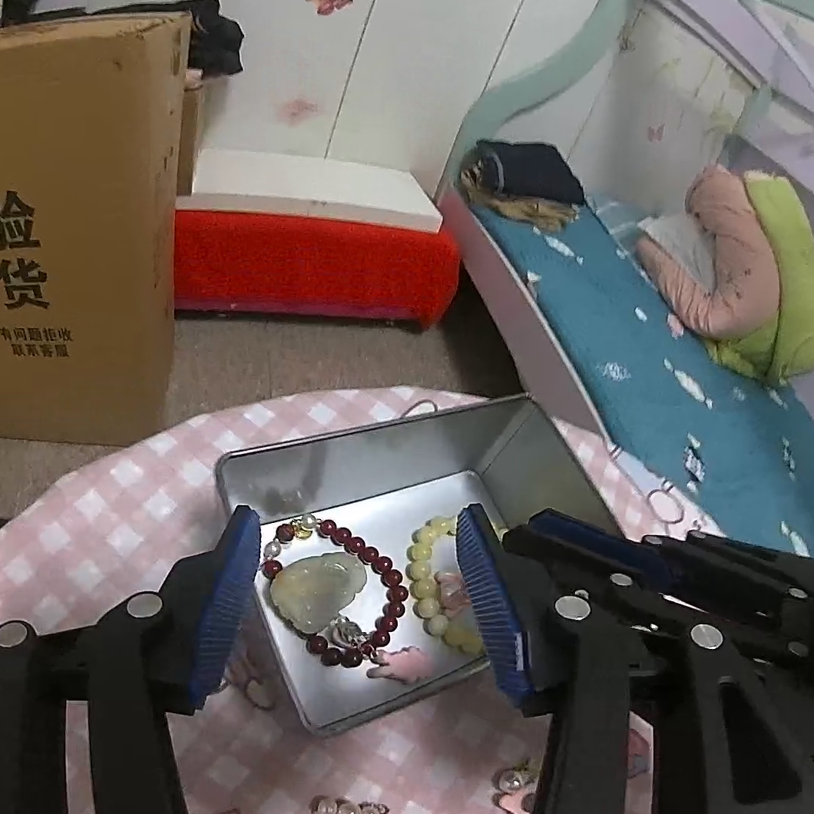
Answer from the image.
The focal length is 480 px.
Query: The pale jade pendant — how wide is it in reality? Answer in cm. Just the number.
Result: 2.9
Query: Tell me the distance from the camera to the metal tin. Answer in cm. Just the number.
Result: 18.4
